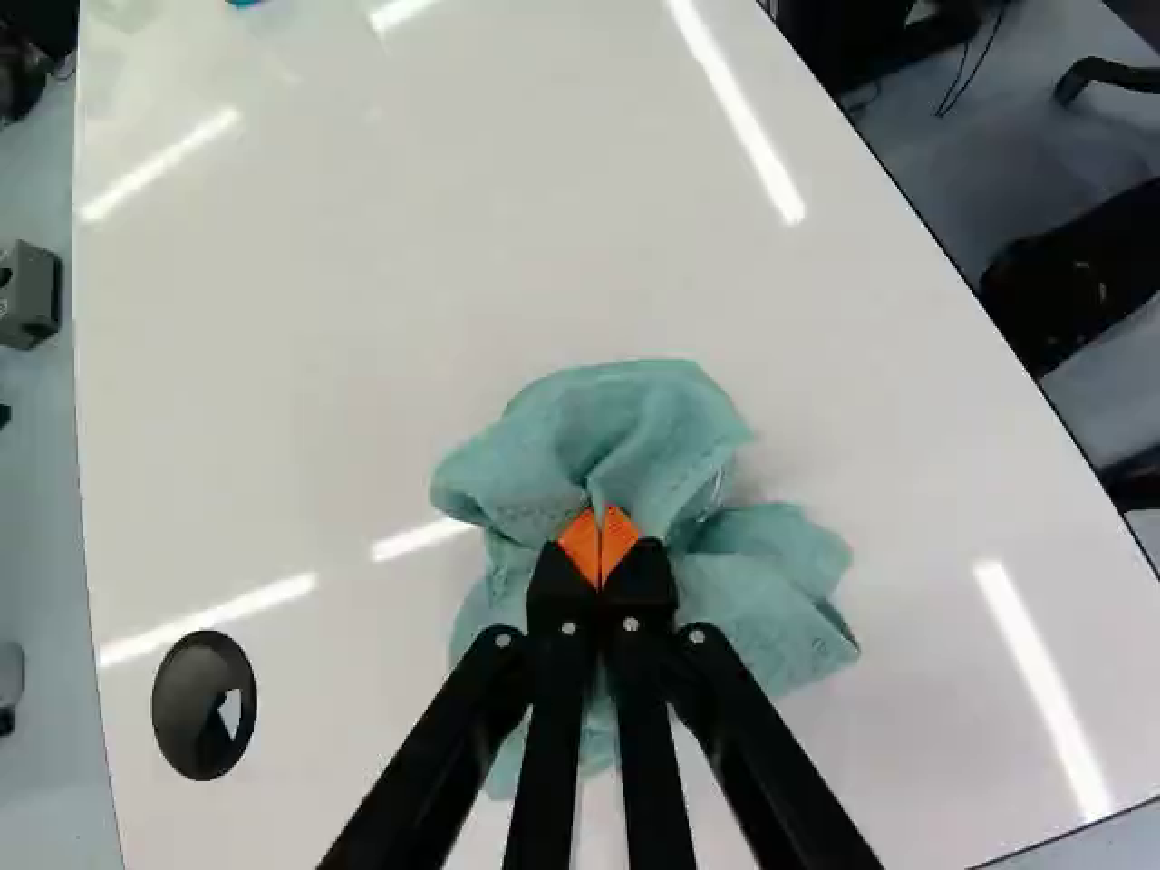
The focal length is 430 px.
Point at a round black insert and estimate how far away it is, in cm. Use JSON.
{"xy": [205, 704], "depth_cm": 25.5}
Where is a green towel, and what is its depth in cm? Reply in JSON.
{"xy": [626, 426], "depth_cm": 17.5}
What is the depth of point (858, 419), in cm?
21.6
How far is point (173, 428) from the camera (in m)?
0.298
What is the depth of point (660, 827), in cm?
8.1
